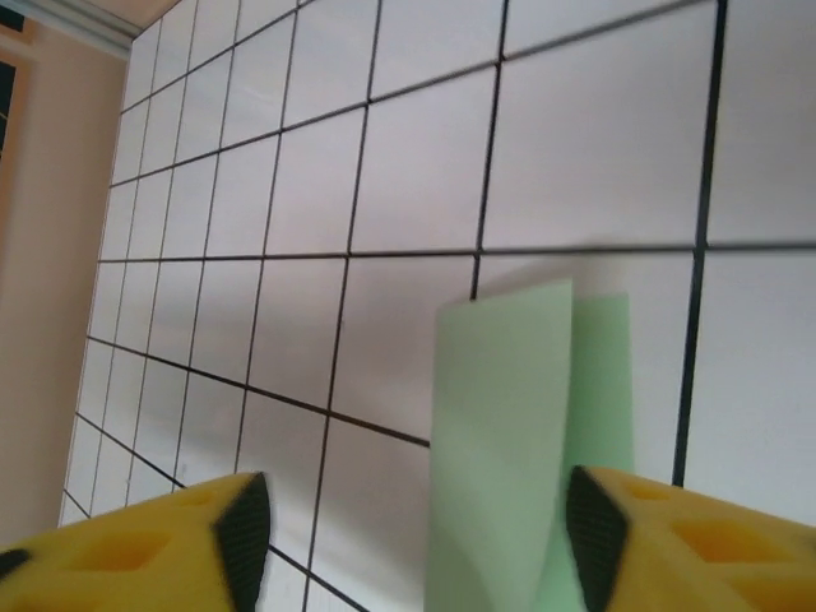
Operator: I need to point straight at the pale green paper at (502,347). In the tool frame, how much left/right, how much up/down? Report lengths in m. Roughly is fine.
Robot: Right 0.04 metres; down 0.05 metres
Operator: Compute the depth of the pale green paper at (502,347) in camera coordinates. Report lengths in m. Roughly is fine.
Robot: 0.24 metres
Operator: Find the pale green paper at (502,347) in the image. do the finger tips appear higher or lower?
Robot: Lower
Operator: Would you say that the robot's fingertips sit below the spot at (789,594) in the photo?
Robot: No
